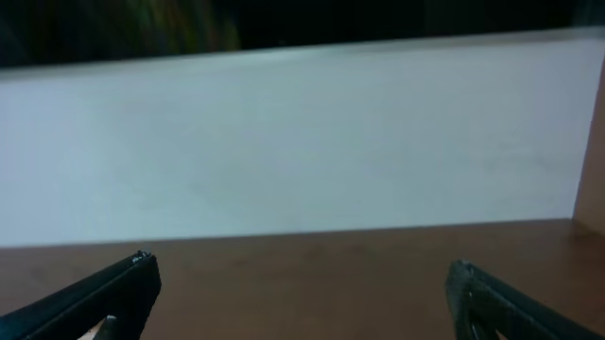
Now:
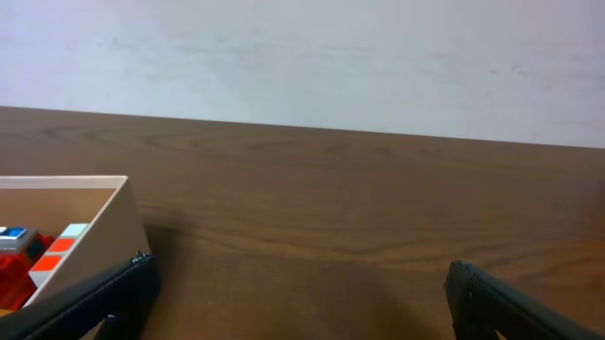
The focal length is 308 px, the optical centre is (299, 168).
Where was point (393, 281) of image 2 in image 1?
out of view
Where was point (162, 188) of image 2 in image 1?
[153, 323]
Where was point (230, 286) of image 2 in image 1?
out of view
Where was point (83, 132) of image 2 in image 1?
[73, 270]
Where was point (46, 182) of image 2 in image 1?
out of view
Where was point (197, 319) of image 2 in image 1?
out of view
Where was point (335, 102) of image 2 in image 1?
[310, 209]
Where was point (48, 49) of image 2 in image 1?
[44, 194]
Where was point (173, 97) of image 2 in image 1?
[161, 223]
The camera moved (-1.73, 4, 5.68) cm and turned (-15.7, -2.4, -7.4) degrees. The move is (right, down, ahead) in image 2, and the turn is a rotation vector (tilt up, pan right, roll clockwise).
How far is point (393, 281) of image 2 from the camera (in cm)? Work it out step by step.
In image 1: out of view, so can't triangulate
Depth: about 30.0 cm
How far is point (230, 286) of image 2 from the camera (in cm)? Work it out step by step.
In image 1: out of view, so can't triangulate
Depth: about 29.0 cm
